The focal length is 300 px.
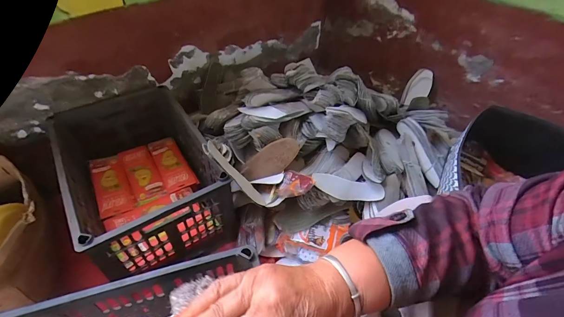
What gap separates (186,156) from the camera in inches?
40.79

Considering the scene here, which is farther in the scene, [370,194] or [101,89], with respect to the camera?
[101,89]

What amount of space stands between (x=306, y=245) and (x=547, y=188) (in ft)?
2.008

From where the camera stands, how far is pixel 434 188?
0.902 m

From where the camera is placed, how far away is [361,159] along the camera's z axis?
0.879m

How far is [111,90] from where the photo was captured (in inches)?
37.61

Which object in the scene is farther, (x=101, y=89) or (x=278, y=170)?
(x=101, y=89)

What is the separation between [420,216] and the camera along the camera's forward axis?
31.1 centimetres

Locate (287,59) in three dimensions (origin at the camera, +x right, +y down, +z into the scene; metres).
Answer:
(0.028, -0.521, 1.559)

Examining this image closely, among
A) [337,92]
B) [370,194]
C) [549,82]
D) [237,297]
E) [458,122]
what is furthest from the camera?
[458,122]

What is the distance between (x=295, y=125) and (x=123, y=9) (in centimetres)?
61.0

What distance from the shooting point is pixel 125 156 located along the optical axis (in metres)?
1.010

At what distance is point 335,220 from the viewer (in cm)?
81.0

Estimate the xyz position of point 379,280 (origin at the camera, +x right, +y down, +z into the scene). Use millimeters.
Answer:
(86, 107, 260)

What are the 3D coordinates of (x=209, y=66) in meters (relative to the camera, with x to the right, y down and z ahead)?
(-0.293, -0.374, 1.202)

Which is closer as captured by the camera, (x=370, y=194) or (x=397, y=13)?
(x=370, y=194)

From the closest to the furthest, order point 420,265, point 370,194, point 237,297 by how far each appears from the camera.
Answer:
point 237,297 < point 420,265 < point 370,194

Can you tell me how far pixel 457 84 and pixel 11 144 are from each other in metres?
1.500

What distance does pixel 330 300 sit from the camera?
0.235 m

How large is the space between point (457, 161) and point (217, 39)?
1.195 meters

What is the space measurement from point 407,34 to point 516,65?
1.335 ft

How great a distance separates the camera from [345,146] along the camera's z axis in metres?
0.896

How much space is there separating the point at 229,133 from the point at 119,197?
388mm
